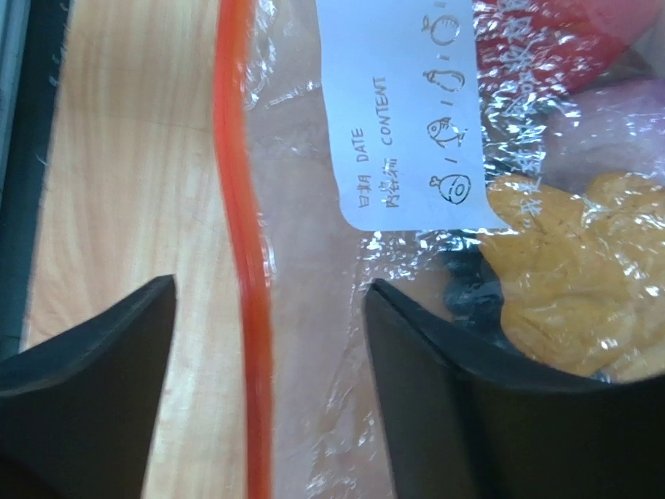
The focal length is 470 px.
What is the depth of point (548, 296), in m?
0.152
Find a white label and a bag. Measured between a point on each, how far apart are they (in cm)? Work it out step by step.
White label: pixel (393, 19), depth ≈ 15.6 cm
Bag: pixel (477, 124), depth ≈ 15.5 cm
Gap across the image ≈ 4.5 cm
Depth gap = 15.6 - 15.5 = 0.1 cm
Total distance = √(gap across the image² + depth gap²) = √(4.5² + 0.1²) = 4.5 cm
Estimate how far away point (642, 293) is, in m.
0.145
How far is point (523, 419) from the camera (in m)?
0.055
